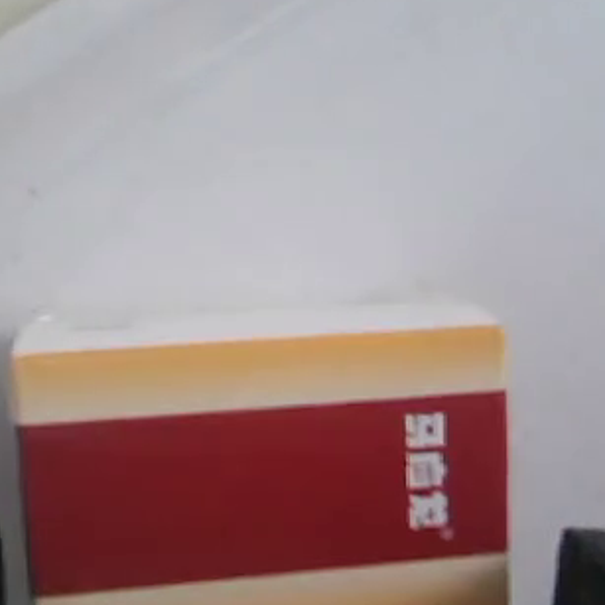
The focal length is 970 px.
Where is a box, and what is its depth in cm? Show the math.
Location: (268, 489)
Endpoints: (35, 584), (506, 577)
Size in the image = sqrt((506 - 35)**2 + (584 - 577)**2) = 471 px
True size ~ 5.6 cm
Depth = focal length * true size / size in the image = 970 * 5.6 / 471 = 11.5 cm
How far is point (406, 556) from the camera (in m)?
0.118
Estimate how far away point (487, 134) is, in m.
0.147
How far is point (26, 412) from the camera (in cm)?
11.0
